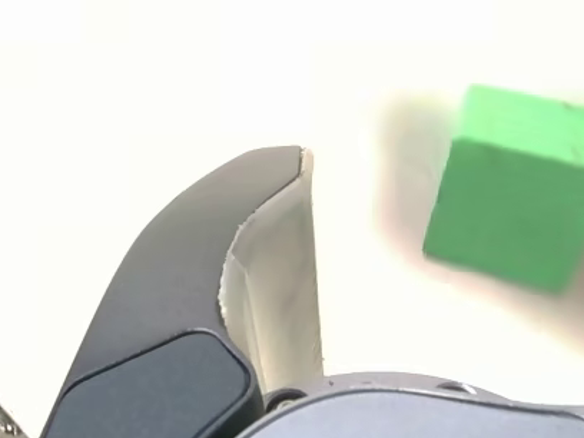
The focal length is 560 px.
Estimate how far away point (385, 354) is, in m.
0.241
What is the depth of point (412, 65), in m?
0.175
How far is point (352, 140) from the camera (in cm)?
19.5
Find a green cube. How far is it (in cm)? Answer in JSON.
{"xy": [530, 178], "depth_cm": 14.0}
